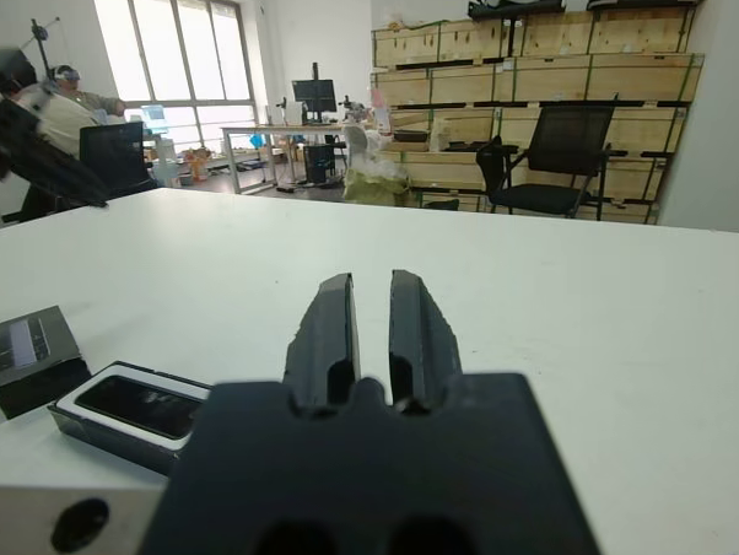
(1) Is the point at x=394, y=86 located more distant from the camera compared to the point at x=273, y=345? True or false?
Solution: true
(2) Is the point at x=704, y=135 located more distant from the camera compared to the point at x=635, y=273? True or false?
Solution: true
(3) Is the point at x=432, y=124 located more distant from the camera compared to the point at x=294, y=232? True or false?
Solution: true
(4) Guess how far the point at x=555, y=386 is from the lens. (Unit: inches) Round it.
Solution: 10 inches
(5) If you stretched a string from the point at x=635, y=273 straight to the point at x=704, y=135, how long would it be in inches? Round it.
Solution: 95 inches
